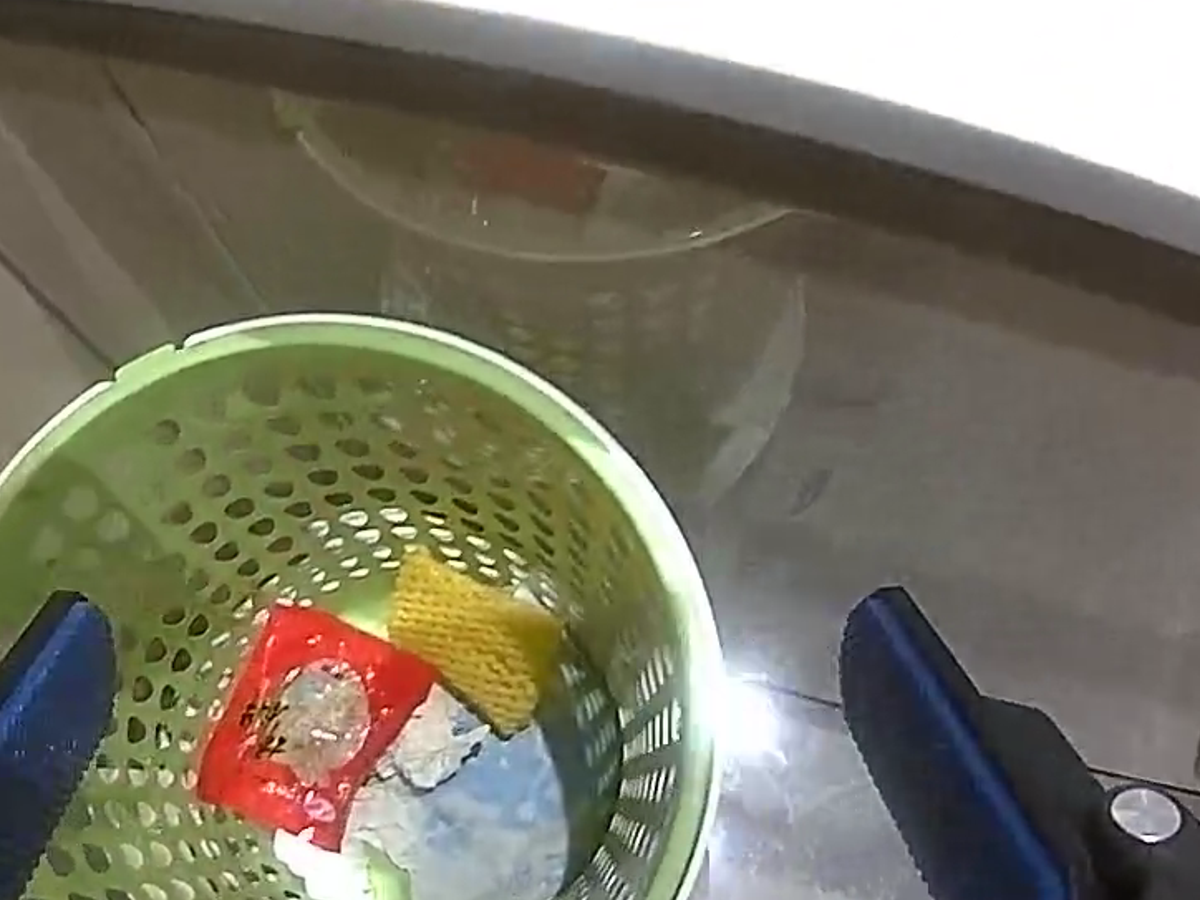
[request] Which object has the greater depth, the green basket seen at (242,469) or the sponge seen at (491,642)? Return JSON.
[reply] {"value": "sponge"}
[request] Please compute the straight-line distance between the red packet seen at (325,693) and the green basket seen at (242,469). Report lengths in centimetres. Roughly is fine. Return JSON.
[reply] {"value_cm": 16}
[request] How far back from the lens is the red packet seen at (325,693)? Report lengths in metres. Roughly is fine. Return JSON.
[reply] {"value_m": 0.50}
